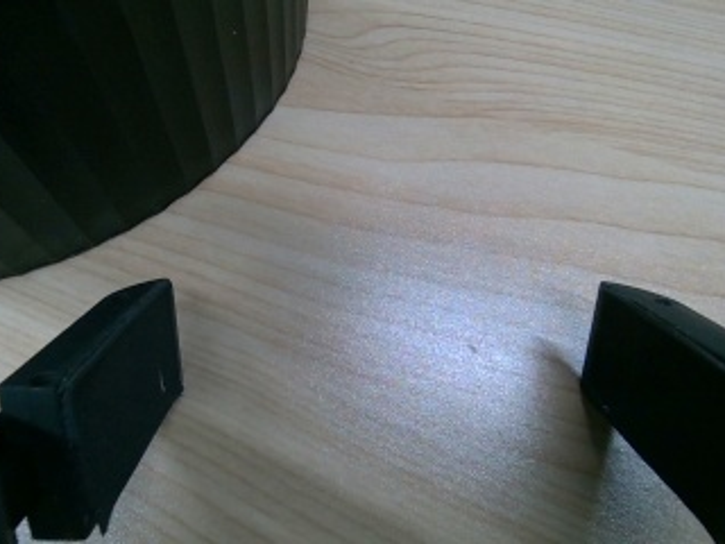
The depth of the surface at 318,436 is 0.094 m.
The depth of the surface at 395,128 is 0.133 m.
The depth of the surface at 354,452 is 0.093 m.
The depth of the surface at 107,171 is 0.092 m.
The depth of the surface at 438,316 is 0.108 m.
The depth of the surface at 384,495 is 0.090 m.
By my estimate, the surface at 467,311 is 0.108 m from the camera.
